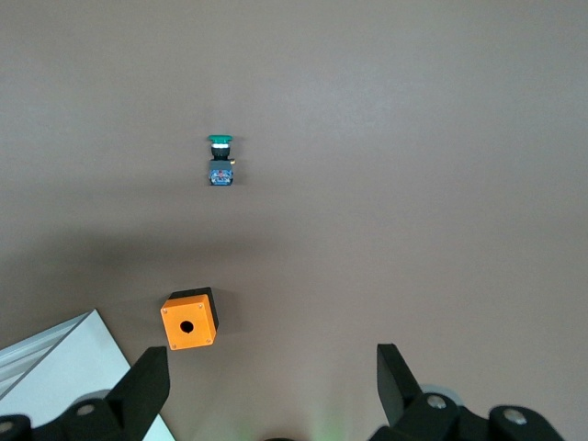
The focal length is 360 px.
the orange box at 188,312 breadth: 8.7 cm.
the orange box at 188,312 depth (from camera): 57.9 cm.
